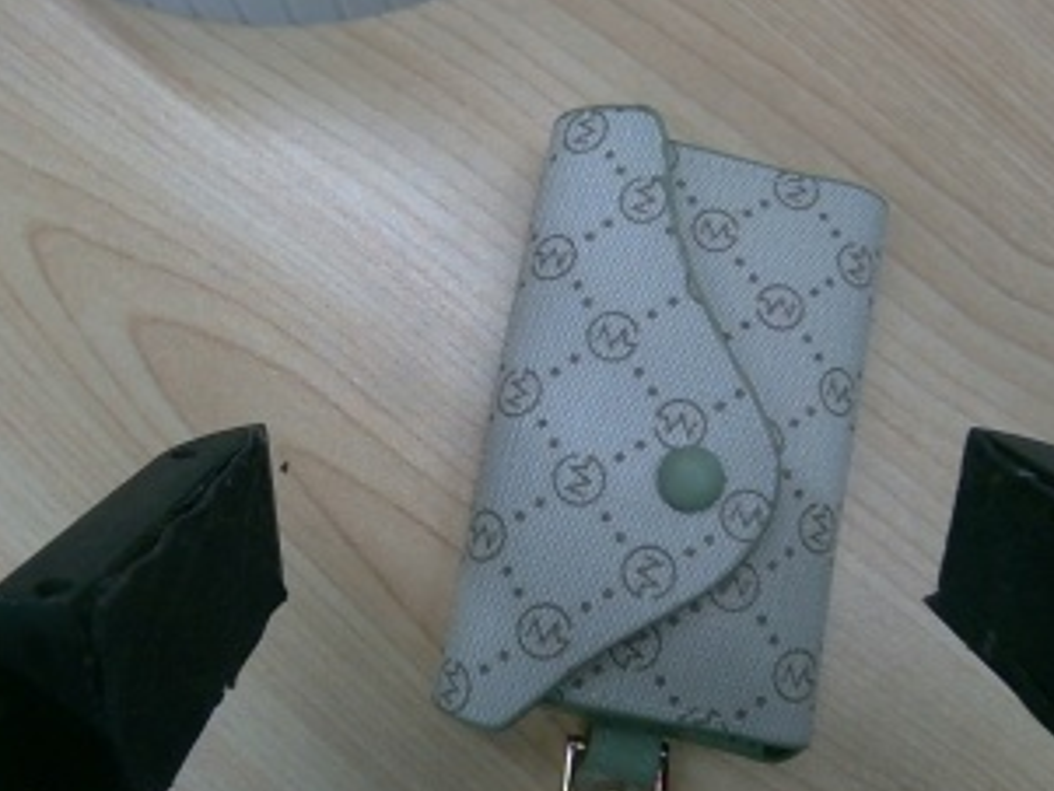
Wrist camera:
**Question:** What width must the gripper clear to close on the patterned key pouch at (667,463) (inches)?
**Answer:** 2.4

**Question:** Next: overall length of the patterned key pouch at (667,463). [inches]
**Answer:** 3.9

